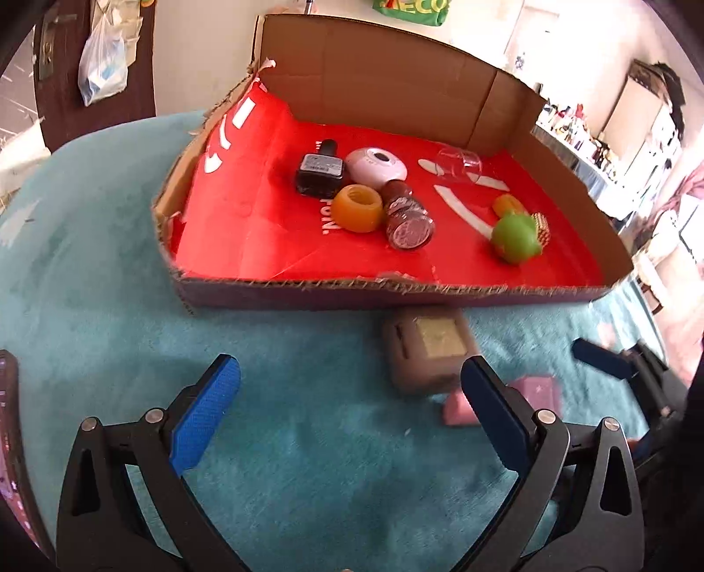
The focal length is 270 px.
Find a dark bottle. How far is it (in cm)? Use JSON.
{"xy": [321, 171], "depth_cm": 18.0}
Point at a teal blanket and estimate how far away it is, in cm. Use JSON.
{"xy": [321, 469], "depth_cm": 9.5}
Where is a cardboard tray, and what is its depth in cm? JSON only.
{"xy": [348, 72], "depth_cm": 23.8}
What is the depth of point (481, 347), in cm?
14.9
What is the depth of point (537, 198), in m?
0.274
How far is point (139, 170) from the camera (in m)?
0.186
